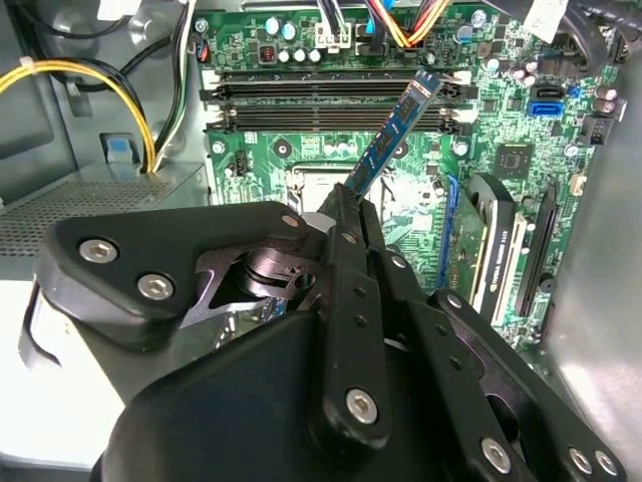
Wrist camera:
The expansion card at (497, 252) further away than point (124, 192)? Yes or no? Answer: No.
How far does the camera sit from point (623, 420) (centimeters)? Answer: 22.1 cm.
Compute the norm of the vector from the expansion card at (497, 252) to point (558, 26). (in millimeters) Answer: 103 mm.
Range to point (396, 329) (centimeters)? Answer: 10.4 cm.
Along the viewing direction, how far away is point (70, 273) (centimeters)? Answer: 6.8 cm.
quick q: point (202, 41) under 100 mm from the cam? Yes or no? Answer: No.
